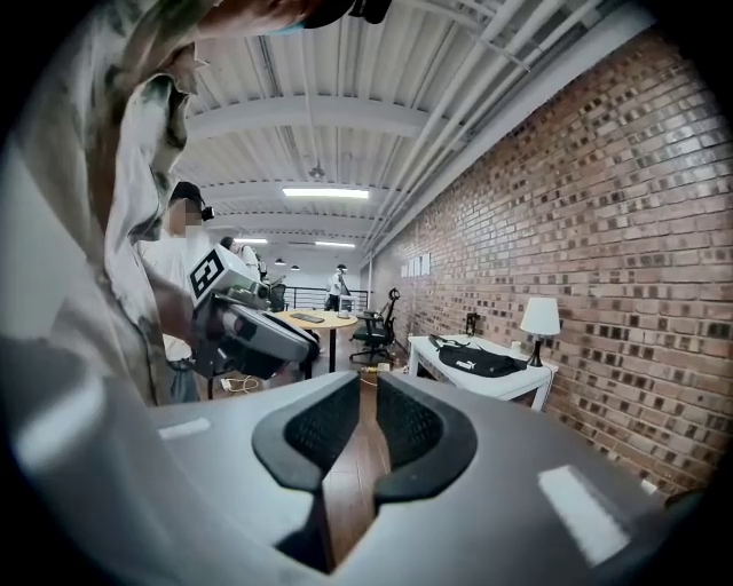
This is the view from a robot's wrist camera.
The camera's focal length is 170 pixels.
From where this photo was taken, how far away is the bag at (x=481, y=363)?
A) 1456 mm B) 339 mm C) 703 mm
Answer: C)
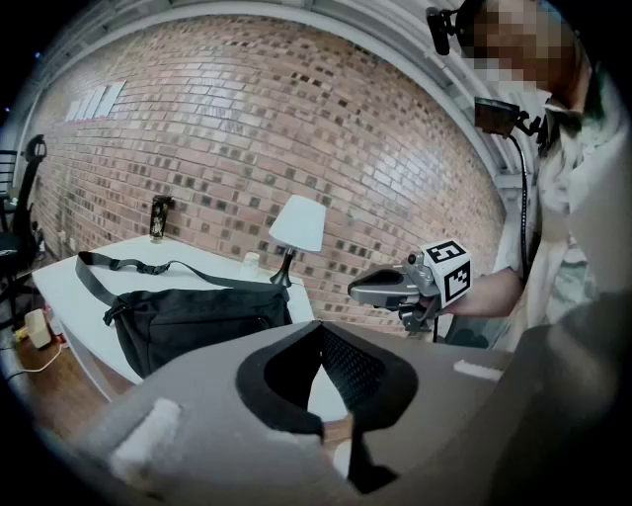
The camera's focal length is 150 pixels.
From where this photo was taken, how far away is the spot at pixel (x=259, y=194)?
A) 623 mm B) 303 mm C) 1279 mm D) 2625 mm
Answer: A)
